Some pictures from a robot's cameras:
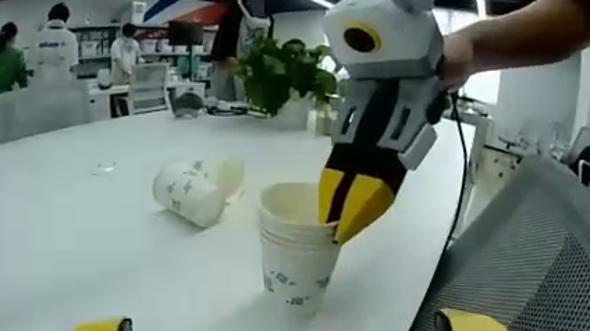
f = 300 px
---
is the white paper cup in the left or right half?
left
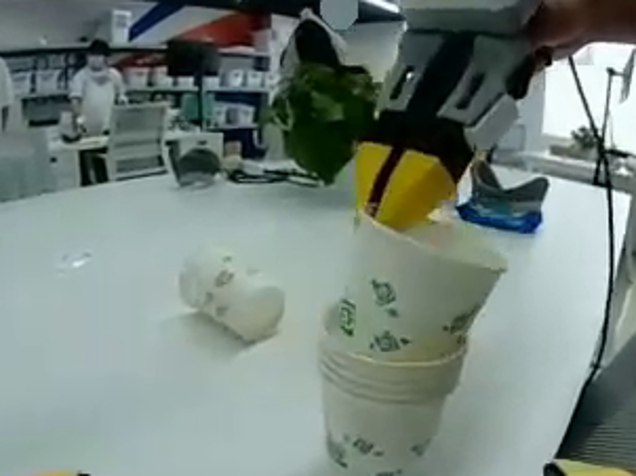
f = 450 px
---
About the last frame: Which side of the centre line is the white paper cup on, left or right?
right
